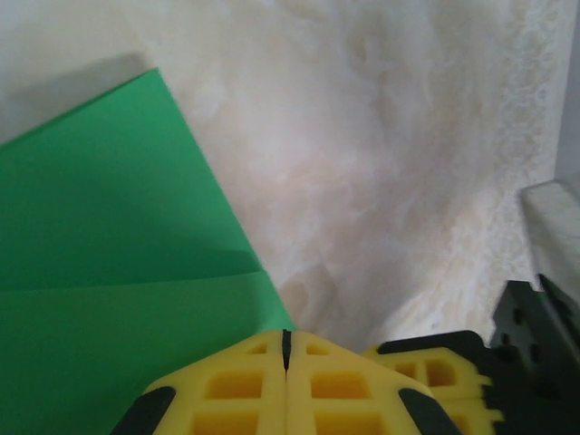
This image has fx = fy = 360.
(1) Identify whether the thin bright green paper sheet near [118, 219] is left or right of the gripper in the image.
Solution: Left.
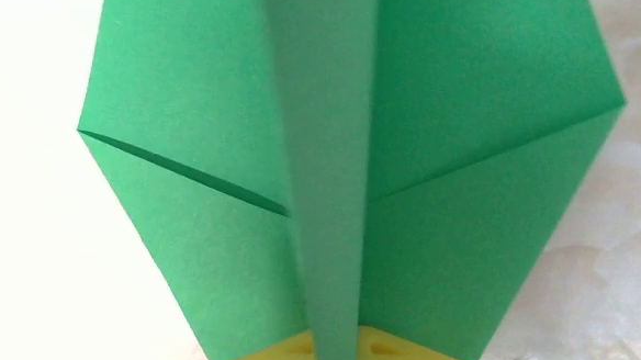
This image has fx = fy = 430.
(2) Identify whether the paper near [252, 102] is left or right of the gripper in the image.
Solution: Left.
